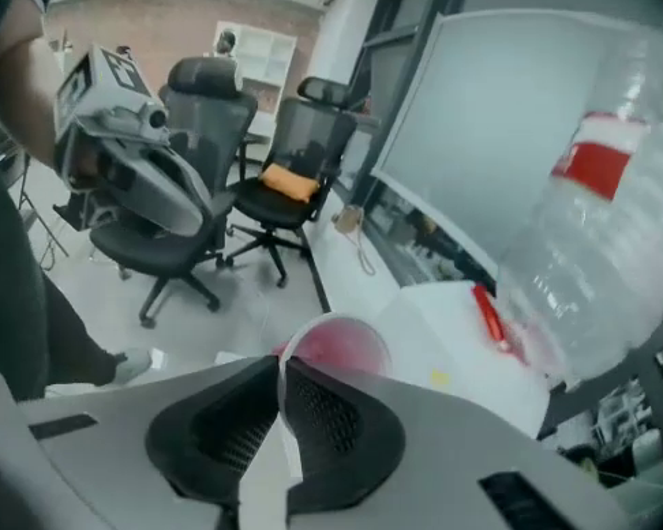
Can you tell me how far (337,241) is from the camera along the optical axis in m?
1.28

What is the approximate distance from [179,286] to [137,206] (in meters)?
1.09

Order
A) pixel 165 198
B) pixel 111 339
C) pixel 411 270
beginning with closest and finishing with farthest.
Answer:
pixel 165 198 → pixel 111 339 → pixel 411 270

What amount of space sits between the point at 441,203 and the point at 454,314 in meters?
0.92

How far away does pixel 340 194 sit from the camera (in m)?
1.87

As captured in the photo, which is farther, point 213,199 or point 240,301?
point 240,301

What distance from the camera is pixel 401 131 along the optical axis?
123.7 centimetres

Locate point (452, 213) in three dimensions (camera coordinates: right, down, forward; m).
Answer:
(0.606, -0.246, 0.966)

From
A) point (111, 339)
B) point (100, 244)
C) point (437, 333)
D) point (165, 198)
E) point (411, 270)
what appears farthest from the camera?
point (411, 270)

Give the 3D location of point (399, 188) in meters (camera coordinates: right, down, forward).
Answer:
(0.448, -0.485, 1.284)

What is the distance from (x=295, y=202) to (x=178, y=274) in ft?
2.50

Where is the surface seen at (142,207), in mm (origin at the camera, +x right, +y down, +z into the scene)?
(-138, -42, 109)

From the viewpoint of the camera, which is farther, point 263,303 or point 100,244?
point 263,303

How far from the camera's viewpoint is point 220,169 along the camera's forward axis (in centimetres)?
75.3

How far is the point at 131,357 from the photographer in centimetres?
54.7

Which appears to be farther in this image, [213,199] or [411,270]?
[411,270]

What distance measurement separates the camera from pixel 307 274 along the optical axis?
149.4 centimetres

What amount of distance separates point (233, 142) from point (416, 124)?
1.10 m

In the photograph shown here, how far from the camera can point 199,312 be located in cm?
91.2

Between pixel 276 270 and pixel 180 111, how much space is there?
1.09 meters

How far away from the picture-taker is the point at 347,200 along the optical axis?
168.0 centimetres

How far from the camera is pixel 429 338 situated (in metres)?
0.25

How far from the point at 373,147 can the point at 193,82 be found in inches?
47.42
